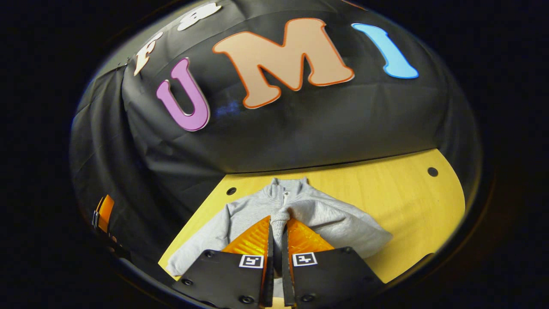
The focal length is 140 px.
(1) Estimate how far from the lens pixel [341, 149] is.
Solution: About 44.8 centimeters.
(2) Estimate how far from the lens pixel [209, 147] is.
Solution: About 56.6 centimeters.
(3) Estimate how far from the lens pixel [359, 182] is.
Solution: About 39.8 centimeters.
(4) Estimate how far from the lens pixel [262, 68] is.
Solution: About 32.0 centimeters.
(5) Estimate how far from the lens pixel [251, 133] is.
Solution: About 48.5 centimeters.
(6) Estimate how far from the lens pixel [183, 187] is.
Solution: About 69.1 centimeters.
